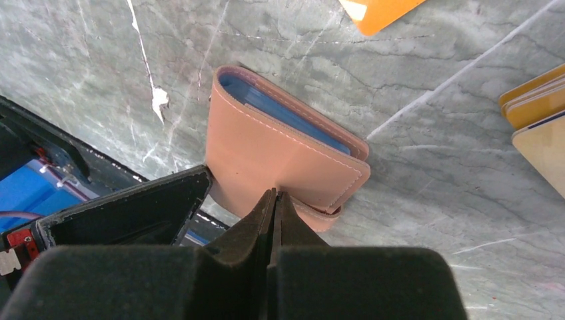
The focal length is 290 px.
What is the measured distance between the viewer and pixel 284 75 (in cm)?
12.0

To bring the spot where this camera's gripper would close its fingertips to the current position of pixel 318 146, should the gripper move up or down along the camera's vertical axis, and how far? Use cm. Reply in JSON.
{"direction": "up", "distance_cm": 2.4}

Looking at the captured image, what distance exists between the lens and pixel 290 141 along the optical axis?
12.5 centimetres

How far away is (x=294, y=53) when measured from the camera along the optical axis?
4.37 inches

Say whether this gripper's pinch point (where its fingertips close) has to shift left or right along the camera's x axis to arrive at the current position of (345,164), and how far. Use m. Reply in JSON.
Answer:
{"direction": "right", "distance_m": 0.030}

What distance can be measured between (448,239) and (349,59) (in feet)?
0.34

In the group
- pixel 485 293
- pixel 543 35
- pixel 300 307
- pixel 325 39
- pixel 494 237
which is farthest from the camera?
pixel 485 293

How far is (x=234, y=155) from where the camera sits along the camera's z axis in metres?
0.14

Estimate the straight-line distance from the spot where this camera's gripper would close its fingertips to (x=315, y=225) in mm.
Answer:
26

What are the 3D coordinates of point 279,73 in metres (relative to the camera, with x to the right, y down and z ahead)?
(-0.003, -0.035, 0.121)

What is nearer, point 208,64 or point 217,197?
point 208,64

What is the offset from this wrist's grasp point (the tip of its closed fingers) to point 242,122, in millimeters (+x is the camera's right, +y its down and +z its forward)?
(-14, -35, -22)

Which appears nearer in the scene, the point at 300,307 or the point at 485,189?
the point at 300,307

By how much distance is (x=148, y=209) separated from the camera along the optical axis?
0.15 m

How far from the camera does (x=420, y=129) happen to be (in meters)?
0.11

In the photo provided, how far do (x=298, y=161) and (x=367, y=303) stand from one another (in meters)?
0.10

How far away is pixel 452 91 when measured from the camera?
0.307ft

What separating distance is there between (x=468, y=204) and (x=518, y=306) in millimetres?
80

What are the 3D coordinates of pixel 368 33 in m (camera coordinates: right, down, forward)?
(0.025, -0.038, 0.087)

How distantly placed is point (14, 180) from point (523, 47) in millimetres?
658

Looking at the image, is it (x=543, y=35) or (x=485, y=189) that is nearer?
(x=543, y=35)

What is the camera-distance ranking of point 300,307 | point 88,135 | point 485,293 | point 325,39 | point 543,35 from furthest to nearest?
1. point 88,135
2. point 485,293
3. point 325,39
4. point 543,35
5. point 300,307

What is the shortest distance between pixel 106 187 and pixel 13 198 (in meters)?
0.25

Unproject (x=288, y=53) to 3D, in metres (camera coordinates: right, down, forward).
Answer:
(0.000, -0.041, 0.112)

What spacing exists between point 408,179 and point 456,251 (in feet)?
0.17

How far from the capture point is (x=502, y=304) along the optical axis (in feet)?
0.51

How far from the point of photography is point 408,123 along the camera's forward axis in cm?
10.8
